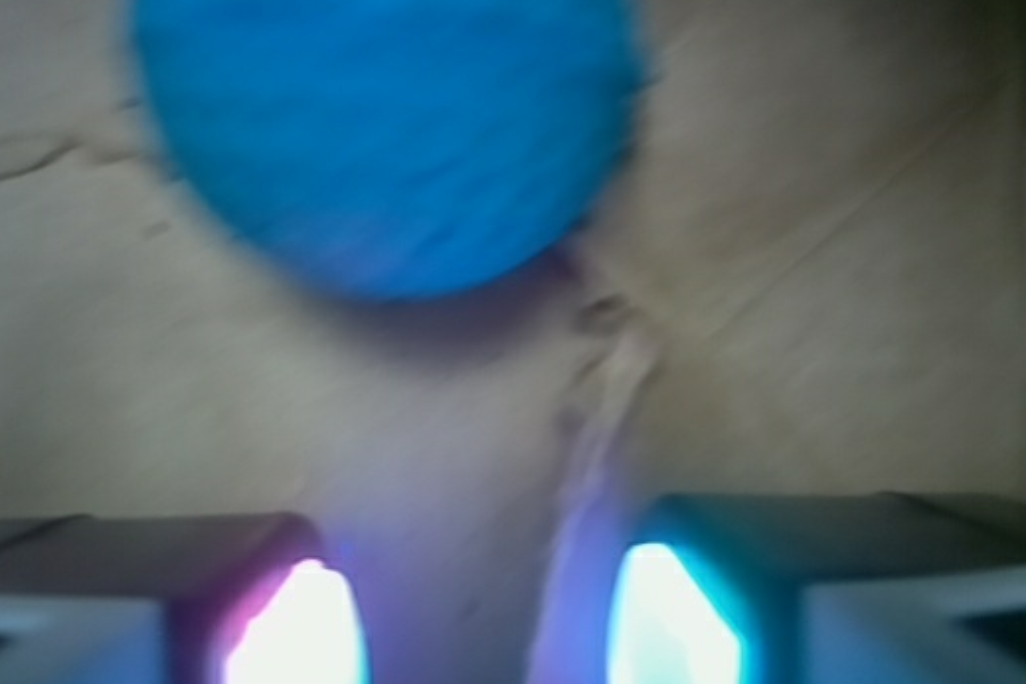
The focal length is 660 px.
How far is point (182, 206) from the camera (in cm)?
7.1
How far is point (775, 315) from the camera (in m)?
0.07
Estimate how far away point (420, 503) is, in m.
0.07
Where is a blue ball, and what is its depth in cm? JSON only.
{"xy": [384, 52], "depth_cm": 3.6}
